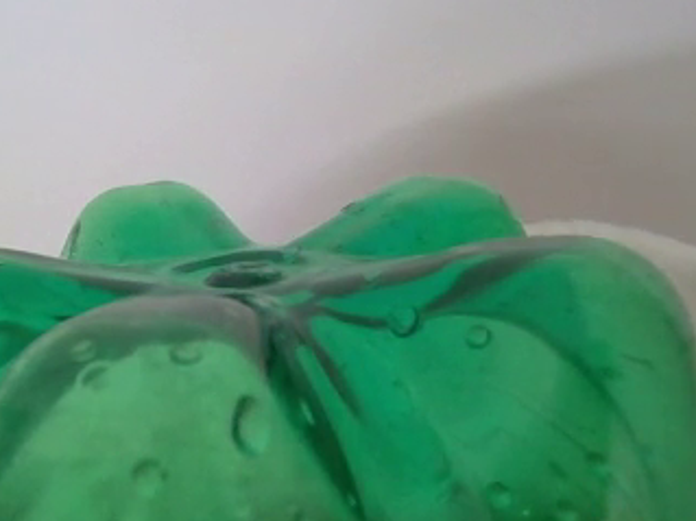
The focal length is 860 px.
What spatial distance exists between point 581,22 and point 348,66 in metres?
0.10

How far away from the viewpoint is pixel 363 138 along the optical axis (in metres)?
0.41

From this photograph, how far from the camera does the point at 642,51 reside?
0.38m

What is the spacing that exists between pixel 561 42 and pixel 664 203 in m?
0.12

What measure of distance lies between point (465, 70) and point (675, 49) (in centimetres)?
8.6

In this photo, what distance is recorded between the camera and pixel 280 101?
0.40 m

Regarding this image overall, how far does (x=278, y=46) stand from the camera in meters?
0.37

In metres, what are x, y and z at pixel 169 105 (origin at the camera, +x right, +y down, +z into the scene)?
(-0.083, -0.071, 0.397)

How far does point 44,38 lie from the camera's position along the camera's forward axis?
369 millimetres

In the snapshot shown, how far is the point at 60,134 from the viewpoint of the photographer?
1.342ft

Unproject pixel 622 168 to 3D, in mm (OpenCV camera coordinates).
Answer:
(132, -43, 430)

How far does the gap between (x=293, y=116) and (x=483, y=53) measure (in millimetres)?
89

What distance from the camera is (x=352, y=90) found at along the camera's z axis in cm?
39.2

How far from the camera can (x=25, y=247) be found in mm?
471

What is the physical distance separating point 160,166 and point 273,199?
6.0cm

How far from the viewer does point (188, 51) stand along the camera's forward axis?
374mm

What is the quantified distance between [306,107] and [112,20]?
93 mm

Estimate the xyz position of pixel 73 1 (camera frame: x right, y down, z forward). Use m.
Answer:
(-0.113, -0.106, 0.355)
